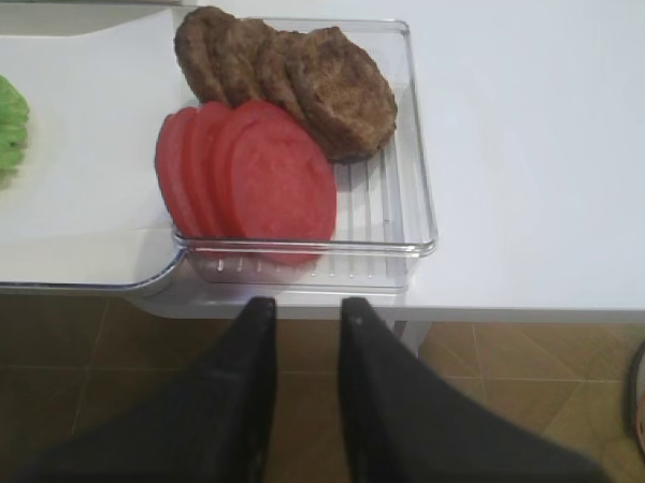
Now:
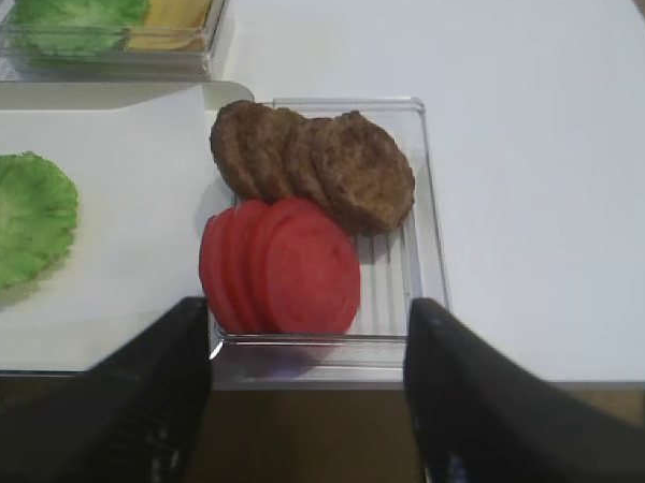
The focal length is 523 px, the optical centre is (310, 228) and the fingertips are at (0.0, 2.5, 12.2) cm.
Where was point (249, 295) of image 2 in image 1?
[212, 199]
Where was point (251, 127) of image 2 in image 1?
[220, 34]
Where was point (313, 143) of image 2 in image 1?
[288, 53]
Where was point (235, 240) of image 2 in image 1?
[196, 140]
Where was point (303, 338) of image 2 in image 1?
[272, 247]
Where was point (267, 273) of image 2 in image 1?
[232, 176]
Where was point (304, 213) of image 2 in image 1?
[276, 120]
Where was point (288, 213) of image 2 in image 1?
[258, 117]
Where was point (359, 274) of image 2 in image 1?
[335, 196]
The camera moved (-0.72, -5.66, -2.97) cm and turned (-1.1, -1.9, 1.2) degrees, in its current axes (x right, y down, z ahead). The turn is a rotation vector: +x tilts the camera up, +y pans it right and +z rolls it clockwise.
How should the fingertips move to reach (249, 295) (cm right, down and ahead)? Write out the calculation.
In image 1: (212, 199)
Lens distortion: small
Without the rotation = (212, 199) rotated by (1.1, 1.9, -1.2) degrees = (229, 191)
Disparity in y = 191 - 295 = -104 px
Pixels from centre = 191 - 228 = -37 px
Depth = (focal length * move down - pixels from centre * move ahead) / disparity = (523 * (-5.66) - (-37) * (-2.97)) / (-104) = (-2960.18 - 109.89) / (-104) = -3070.07 / (-104) = 29.5 cm
Right of the camera = (x - centre x) * depth / focal length = (249 - 310) * 29.5 / 523 = -3.4 cm
Down from the camera = (y - centre y) * depth / focal length = (295 - 228) * 29.5 / 523 = 3.8 cm
Offset = (right, down, depth) - fingertips = (-3.4, 3.8, 29.5) - (0.0, 2.5, 12.2) = (-3.4, 1.3, 17.3) cm
Between the fingers? no
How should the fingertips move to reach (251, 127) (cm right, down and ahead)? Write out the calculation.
In image 1: (220, 34)
Lens distortion: small
Without the rotation = (220, 34) rotated by (1.1, 1.9, -1.2) degrees = (233, 25)
Disparity in y = 25 - 127 = -102 px
Pixels from centre = 25 - 228 = -203 px
Depth = (focal length * move down - pixels from centre * move ahead) / disparity = (523 * (-5.66) - (-203) * (-2.97)) / (-102) = (-2960.18 - 602.91) / (-102) = -3563.09 / (-102) = 34.9 cm
Right of the camera = (x - centre x) * depth / focal length = (251 - 310) * 34.9 / 523 = -3.9 cm
Down from the camera = (y - centre y) * depth / focal length = (127 - 228) * 34.9 / 523 = -6.7 cm
Offset = (right, down, depth) - fingertips = (-3.9, -6.7, 34.9) - (0.0, 2.5, 12.2) = (-3.9, -9.2, 22.7) cm
Between the fingers? no
